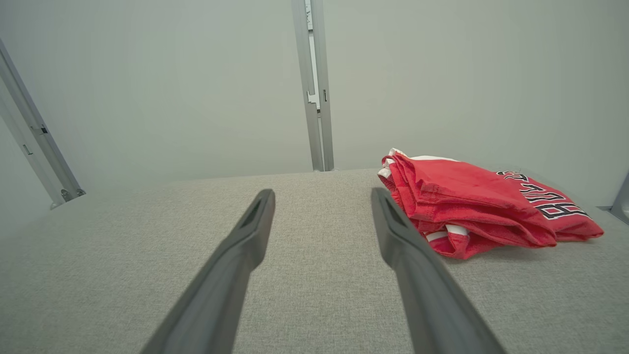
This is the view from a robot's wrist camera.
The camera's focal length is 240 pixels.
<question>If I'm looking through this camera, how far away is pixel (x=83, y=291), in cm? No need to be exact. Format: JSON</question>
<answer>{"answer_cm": 29}</answer>
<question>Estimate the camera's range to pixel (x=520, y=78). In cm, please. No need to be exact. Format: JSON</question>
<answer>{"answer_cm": 67}</answer>
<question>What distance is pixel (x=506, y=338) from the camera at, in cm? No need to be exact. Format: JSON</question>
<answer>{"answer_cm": 19}</answer>
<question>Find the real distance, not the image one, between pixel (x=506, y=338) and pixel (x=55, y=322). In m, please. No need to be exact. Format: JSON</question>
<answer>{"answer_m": 0.46}</answer>
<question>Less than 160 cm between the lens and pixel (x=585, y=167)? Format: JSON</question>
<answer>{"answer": true}</answer>
